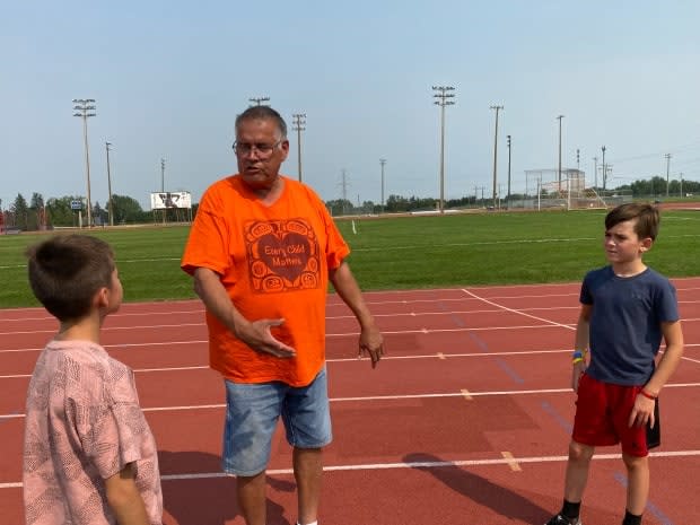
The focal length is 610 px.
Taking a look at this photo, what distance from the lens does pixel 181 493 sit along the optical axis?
12.1 ft

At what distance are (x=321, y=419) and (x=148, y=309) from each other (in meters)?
8.94

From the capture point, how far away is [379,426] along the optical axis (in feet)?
15.4

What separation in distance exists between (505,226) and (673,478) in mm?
32374

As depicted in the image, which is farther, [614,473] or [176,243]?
[176,243]

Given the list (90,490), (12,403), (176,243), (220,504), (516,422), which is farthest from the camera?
(176,243)

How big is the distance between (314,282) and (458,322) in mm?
6532

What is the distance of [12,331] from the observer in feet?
30.9

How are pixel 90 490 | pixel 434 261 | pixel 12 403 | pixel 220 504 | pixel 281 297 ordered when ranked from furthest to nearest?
1. pixel 434 261
2. pixel 12 403
3. pixel 220 504
4. pixel 281 297
5. pixel 90 490

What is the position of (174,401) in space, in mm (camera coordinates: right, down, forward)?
(-1583, 1252, 5465)

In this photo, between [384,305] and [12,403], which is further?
[384,305]

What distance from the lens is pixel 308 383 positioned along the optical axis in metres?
2.63

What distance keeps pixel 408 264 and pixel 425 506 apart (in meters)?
13.6

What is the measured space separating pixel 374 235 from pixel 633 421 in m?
28.7

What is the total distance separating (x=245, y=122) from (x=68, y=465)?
1471 millimetres

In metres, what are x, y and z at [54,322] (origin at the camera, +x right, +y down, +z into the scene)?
(-4.88, 0.99, 10.01)

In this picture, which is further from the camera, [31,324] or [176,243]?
[176,243]

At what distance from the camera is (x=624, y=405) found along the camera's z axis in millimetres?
2814

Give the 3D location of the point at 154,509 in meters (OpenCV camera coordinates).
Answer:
(-0.61, 0.78, 1.90)

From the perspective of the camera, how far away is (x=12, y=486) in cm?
382

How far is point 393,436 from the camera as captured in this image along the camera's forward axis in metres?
4.45

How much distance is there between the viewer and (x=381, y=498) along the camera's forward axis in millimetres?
3508

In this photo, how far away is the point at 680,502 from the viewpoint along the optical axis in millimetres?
3342
